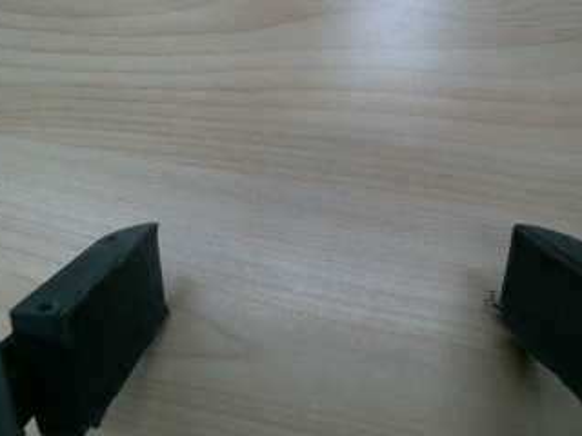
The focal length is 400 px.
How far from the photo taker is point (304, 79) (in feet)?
0.45

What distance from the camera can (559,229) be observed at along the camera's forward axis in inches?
4.28

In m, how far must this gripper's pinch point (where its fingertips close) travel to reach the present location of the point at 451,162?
0.04

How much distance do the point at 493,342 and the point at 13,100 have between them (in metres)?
0.17

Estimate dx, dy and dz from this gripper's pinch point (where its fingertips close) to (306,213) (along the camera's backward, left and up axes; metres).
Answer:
(-0.001, 0.007, 0.008)

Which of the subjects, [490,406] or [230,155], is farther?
[230,155]

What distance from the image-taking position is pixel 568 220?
110 mm

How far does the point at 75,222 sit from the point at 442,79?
127mm

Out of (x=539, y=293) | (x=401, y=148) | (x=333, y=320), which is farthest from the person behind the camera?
(x=401, y=148)

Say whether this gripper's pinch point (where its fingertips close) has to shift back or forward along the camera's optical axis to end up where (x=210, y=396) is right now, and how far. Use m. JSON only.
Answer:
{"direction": "back", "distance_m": 0.020}

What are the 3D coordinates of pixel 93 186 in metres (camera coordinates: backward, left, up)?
(-0.119, 0.059, 0.010)

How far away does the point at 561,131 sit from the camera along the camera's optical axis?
0.408 ft

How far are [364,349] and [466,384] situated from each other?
2.5cm

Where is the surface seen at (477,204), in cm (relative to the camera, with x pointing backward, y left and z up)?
(-11.3, -5.4, 0.4)

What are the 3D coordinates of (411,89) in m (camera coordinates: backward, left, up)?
(-0.134, -0.041, 0.044)

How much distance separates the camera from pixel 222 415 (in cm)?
9.0

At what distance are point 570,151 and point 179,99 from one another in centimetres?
12.7

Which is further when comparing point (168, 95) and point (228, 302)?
point (168, 95)

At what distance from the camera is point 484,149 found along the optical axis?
12.2 centimetres

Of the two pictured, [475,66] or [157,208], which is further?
[475,66]

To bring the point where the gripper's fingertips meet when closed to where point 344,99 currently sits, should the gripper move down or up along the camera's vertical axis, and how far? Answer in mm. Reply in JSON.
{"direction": "up", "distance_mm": 47}

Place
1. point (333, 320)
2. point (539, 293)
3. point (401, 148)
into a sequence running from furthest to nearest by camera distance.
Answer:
1. point (401, 148)
2. point (333, 320)
3. point (539, 293)

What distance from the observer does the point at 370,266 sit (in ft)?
0.35

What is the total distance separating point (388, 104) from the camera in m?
0.13

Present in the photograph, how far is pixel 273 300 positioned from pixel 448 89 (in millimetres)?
93

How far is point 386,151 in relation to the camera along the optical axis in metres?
0.12

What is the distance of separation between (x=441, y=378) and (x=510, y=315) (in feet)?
0.07
